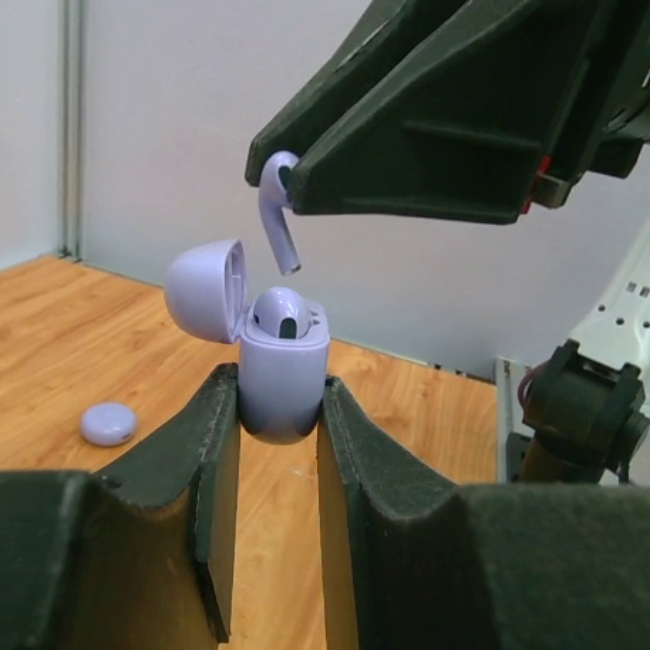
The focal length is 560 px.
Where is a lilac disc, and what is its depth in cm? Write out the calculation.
Position in the image: (107, 423)
Edge pixels: (81, 424), (135, 424)
Size in pixels = 135 − 81 = 54 px
Real size ≈ 4.7 cm
Distance = focal length × real size / size in pixels = 560 × 4.7 / 54 = 48.7 cm
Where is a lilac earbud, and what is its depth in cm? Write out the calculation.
Position in the image: (270, 191)
Edge pixels: (277, 152), (281, 272)
Size in pixels = √((281 − 277)² + (272 − 152)²) = 120 px
Real size ≈ 3.2 cm
Distance = focal length × real size / size in pixels = 560 × 3.2 / 120 = 14.9 cm
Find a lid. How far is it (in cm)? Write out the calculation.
Position in the image: (205, 280)
Edge pixels: (205, 245), (205, 339)
Size in pixels = 339 − 245 = 94 px
Real size ≈ 2.1 cm
Distance = focal length × real size / size in pixels = 560 × 2.1 / 94 = 12.5 cm
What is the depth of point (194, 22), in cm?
78.7
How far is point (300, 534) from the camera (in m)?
0.436
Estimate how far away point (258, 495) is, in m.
0.468
